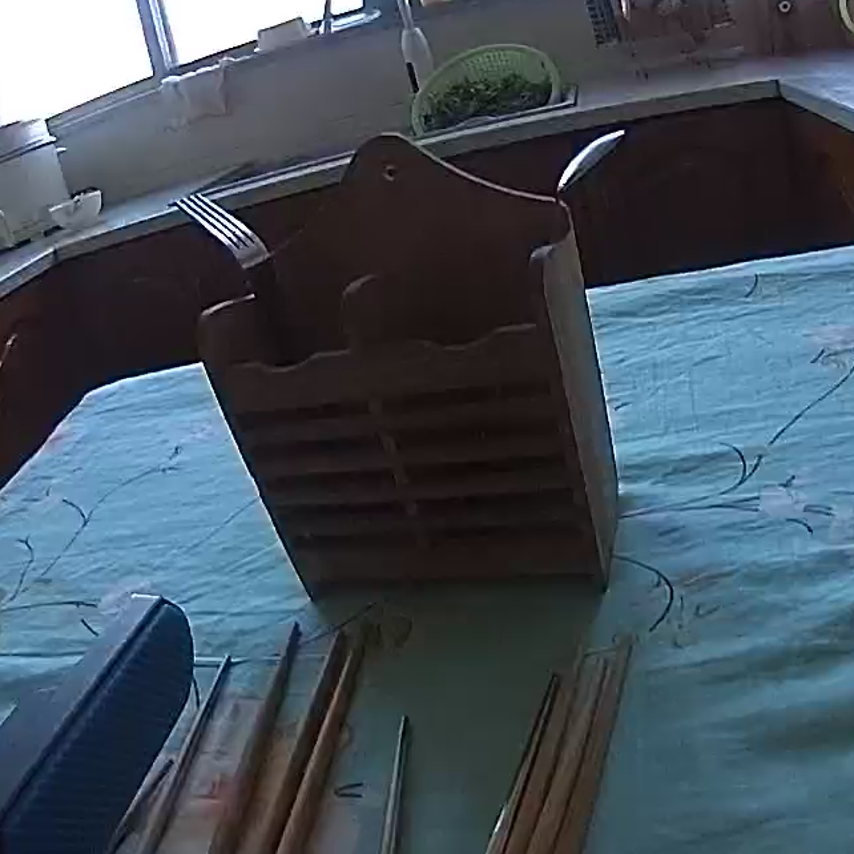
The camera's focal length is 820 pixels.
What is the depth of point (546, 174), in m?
1.360
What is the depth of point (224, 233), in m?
0.347
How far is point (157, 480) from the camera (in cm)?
50.2
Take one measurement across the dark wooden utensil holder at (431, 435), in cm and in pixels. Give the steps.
Actual size ~ 18.9 cm
Edge pixels: (363, 147), (438, 582)
Apparent size = sqrt((438 - 363)**2 + (582 - 147)**2) = 441 px
